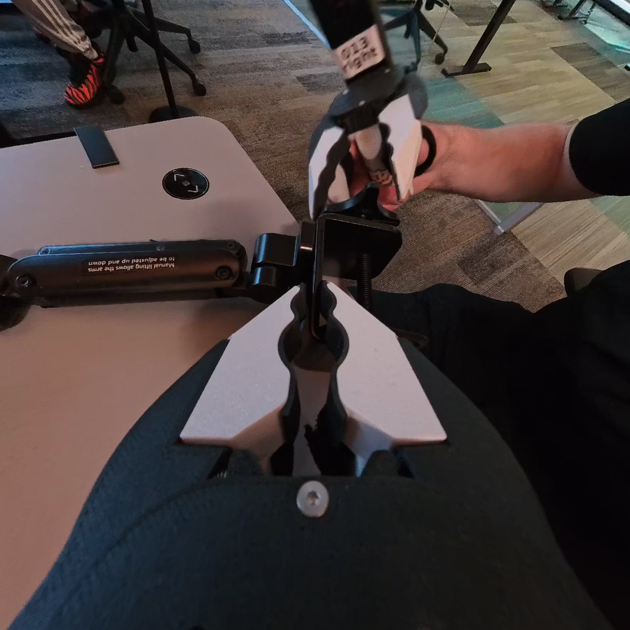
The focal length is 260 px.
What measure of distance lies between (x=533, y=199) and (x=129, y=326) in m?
0.51

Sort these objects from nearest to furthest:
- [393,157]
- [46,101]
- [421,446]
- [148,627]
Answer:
[148,627], [421,446], [393,157], [46,101]

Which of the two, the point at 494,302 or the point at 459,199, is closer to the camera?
the point at 494,302

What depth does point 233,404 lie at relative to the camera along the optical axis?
2.80 inches

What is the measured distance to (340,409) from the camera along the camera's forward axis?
7.0 cm

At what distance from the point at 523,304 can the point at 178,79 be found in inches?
82.70

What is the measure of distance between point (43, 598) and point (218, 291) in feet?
0.44

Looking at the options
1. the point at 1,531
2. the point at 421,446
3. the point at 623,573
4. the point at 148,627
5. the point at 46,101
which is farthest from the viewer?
the point at 46,101

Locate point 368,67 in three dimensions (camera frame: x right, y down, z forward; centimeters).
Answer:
(5.0, -23.1, 24.7)

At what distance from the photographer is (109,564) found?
0.136 ft

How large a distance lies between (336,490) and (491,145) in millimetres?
410

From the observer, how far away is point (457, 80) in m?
2.05

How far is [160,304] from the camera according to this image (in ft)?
0.58

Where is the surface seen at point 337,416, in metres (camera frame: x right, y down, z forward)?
(0.006, 0.027, 0.072)

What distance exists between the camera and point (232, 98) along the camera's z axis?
1422 millimetres

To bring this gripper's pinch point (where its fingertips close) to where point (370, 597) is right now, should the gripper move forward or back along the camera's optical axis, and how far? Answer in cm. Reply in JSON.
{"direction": "back", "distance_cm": 11.3}

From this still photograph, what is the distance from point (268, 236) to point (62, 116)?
166.2 centimetres

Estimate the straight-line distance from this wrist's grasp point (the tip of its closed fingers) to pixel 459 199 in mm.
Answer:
1695

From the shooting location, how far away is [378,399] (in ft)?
0.24

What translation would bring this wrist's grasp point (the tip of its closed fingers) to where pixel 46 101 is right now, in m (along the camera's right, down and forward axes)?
(-1.176, -0.917, 1.004)

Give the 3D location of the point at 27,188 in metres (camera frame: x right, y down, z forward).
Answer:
(-0.203, -0.089, 0.187)

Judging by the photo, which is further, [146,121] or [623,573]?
[146,121]

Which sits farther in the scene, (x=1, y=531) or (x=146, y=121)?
(x=146, y=121)

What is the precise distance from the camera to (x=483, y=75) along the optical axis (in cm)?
218.2

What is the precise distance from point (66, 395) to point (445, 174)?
1.314 feet

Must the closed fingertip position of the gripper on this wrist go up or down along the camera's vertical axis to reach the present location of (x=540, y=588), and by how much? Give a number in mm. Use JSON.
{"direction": "down", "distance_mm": 56}

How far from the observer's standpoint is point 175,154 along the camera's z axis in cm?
22.7
